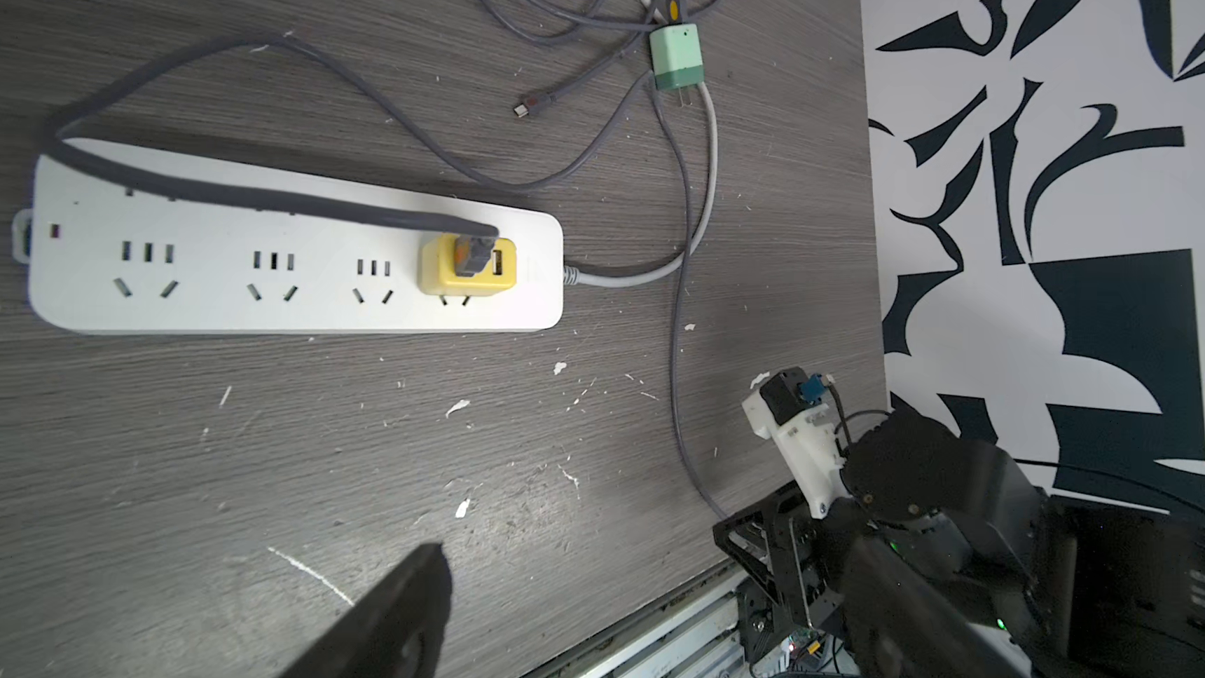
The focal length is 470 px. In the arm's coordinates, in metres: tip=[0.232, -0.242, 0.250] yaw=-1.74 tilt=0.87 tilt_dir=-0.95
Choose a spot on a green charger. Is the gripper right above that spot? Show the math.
Green charger: at (675, 43)
Going straight down, the gripper lands at: (384, 436)
Error right in the image ≈ 0.201 m
Error up in the image ≈ 0.291 m
Image right, in the arm's axes = (cos(yaw), sin(yaw)) = (cos(-1.74), sin(-1.74)) = (-0.168, -0.986)
Image up, in the arm's axes = (-sin(yaw), cos(yaw)) = (0.986, -0.168)
Move = error right × image right + error up × image up = 0.201 × (-0.168, -0.986) + 0.291 × (0.986, -0.168) = (0.253, -0.247) m
Target = tip + move = (0.232, -0.242) + (0.253, -0.247) = (0.485, -0.489) m
Length of the move = √(0.253² + (-0.247)²) = 0.354 m
Lined up (within 0.02 m)? 0.354 ≥ 0.02, so no
